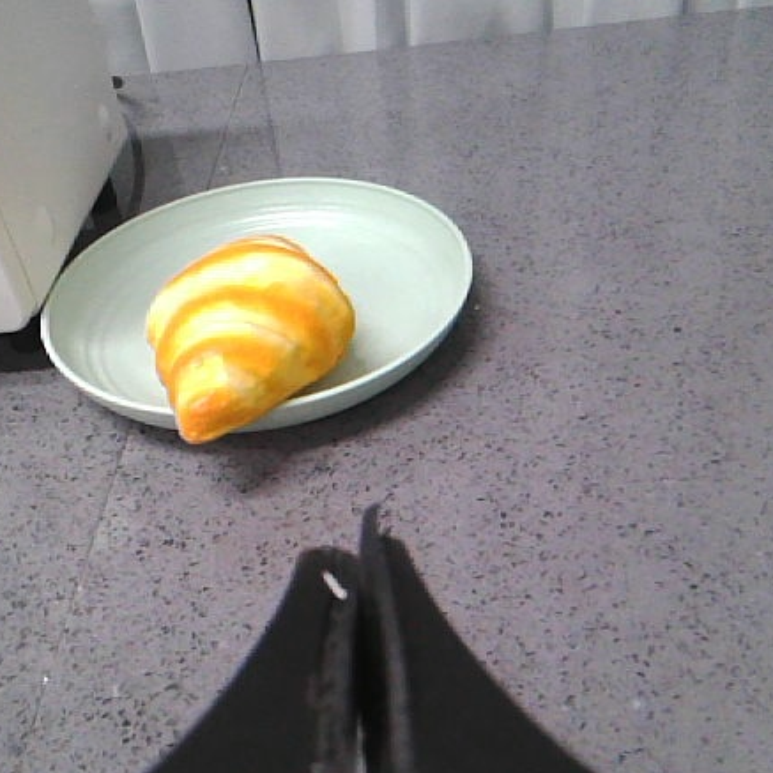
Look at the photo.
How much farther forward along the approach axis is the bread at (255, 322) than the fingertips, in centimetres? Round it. 20 cm
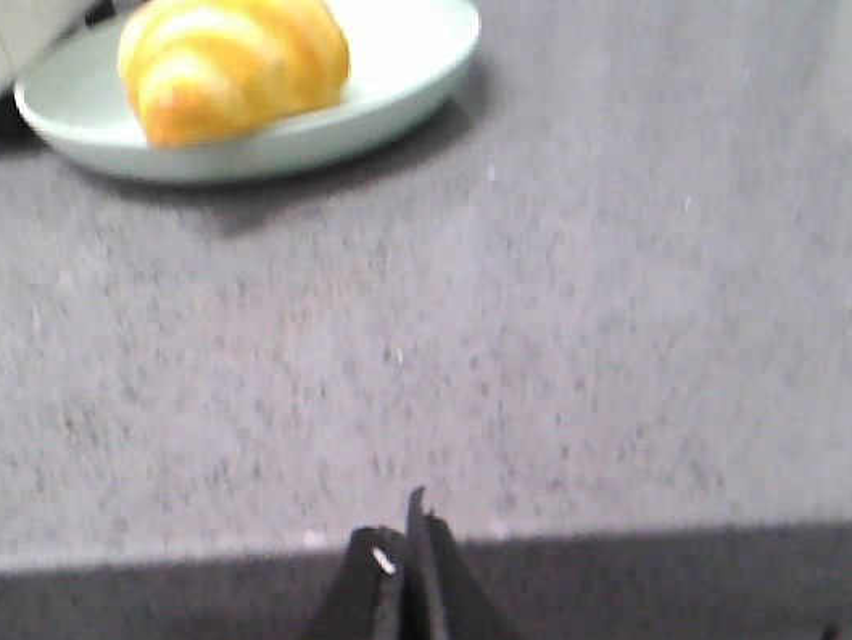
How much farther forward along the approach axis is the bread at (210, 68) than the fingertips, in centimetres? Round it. 16 cm
